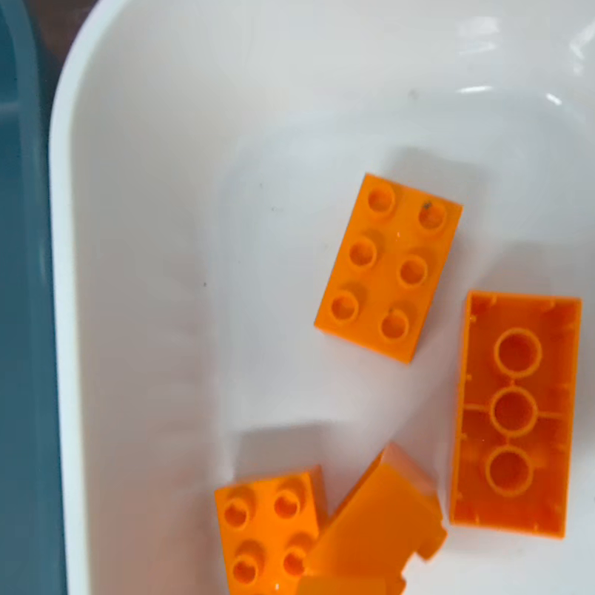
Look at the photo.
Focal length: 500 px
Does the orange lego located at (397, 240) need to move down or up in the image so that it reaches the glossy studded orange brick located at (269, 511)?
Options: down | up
down
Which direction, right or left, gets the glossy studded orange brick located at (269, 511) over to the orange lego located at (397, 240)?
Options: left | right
right
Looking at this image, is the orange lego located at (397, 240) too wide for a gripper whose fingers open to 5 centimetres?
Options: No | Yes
No
